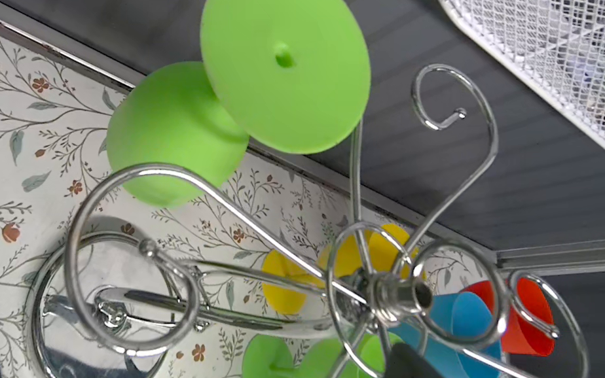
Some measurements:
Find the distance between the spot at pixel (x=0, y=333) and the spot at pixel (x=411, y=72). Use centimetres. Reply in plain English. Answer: ~47.2 centimetres
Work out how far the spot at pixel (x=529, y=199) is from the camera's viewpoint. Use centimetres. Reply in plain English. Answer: About 77.9 centimetres.
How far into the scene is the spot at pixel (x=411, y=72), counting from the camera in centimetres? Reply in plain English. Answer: The spot at pixel (x=411, y=72) sits about 51.0 centimetres away.
